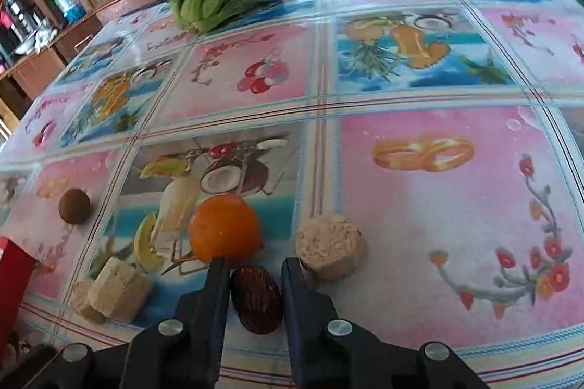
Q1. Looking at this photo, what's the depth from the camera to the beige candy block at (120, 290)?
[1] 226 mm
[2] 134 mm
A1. 2

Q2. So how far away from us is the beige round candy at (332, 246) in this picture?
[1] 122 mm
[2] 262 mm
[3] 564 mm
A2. 1

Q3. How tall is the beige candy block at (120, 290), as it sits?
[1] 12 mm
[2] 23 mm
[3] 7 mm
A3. 2

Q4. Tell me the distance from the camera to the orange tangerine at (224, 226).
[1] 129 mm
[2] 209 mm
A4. 1

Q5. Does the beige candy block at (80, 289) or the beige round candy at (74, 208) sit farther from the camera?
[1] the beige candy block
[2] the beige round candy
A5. 2

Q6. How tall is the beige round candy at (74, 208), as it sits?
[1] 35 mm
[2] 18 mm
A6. 2

